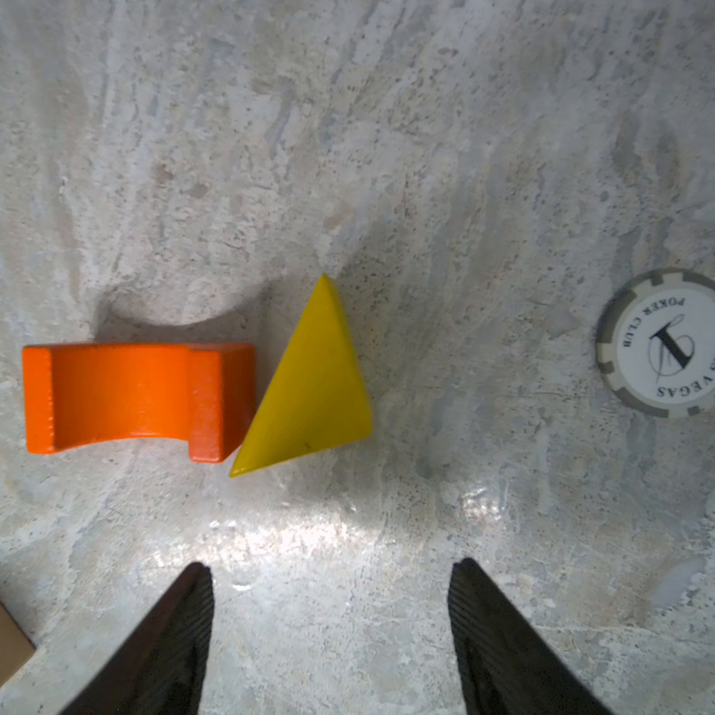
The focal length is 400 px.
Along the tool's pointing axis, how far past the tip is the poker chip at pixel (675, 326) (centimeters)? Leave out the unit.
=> 4.9
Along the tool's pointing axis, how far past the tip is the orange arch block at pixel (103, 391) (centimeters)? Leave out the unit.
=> 3.7
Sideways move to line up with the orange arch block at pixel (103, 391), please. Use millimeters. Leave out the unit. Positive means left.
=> +63
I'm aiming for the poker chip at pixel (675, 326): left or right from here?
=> right
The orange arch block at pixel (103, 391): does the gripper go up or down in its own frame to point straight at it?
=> up
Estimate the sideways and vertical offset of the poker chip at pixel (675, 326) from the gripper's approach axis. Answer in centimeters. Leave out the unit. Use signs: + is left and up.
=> (-10.6, +4.1)
